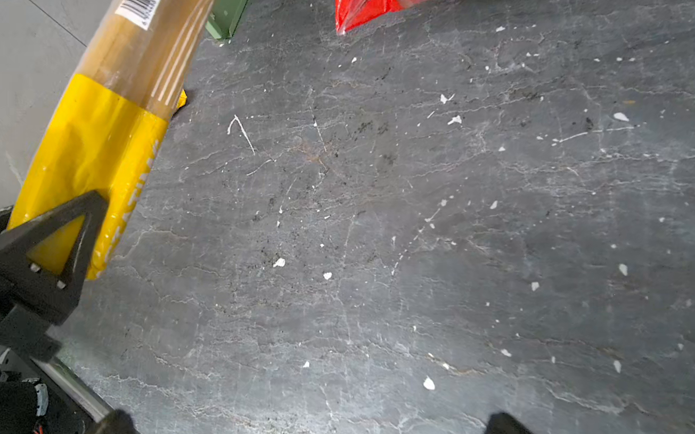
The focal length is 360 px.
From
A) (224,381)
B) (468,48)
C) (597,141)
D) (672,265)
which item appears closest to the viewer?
(672,265)

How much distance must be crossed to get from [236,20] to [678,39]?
45.5 cm

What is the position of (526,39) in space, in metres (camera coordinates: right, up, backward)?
(0.150, 0.142, -0.326)

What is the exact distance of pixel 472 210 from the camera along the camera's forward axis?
0.293m

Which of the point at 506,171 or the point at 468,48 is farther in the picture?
the point at 468,48

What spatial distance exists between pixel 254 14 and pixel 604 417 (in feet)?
1.720

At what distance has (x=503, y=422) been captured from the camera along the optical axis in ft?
0.297

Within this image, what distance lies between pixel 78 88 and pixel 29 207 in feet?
0.268

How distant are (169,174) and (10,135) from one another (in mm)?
371

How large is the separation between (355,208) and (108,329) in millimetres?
314

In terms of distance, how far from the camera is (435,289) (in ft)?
0.925

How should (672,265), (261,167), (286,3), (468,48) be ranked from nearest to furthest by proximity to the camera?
(672,265), (468,48), (261,167), (286,3)

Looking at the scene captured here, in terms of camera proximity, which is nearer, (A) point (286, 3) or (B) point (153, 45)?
(B) point (153, 45)

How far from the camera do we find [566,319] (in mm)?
249

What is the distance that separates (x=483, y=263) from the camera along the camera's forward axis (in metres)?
0.278

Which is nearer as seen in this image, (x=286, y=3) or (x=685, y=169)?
(x=685, y=169)

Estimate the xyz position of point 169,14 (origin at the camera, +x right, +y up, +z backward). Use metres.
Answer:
(-0.128, 0.135, -0.245)

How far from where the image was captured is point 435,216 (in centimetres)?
30.1

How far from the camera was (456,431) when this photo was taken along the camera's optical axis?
0.247 meters

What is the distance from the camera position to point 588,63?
0.302 meters

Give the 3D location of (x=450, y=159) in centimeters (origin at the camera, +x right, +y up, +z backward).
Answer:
(8.4, 4.5, -31.4)

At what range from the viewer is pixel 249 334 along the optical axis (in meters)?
0.322

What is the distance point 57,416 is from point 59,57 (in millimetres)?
565
